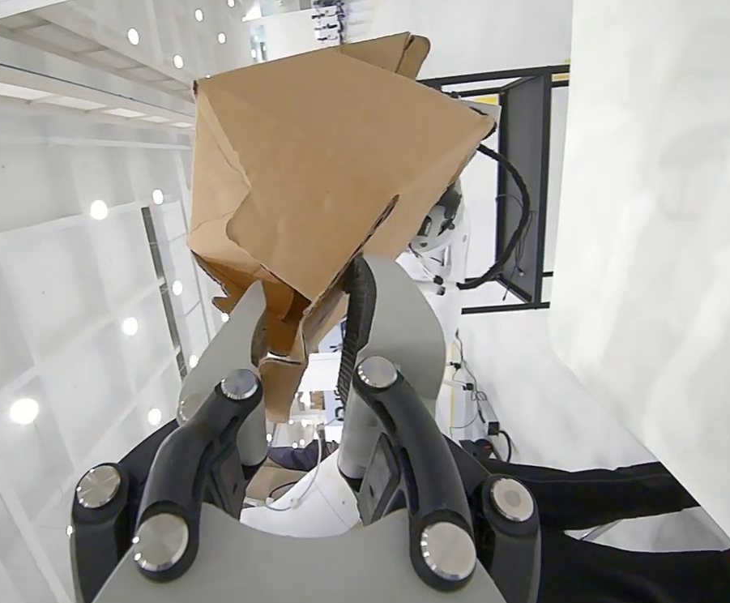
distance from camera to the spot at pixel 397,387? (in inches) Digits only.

3.5

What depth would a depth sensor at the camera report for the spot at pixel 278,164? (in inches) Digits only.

5.3

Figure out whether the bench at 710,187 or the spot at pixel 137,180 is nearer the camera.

bench at 710,187

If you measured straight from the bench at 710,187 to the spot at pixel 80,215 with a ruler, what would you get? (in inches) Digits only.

181.7

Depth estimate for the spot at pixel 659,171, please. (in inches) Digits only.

16.0

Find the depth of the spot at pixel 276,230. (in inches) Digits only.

5.2

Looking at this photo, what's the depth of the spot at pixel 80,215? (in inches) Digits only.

140.6

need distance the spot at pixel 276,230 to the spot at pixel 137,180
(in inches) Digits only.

205.6

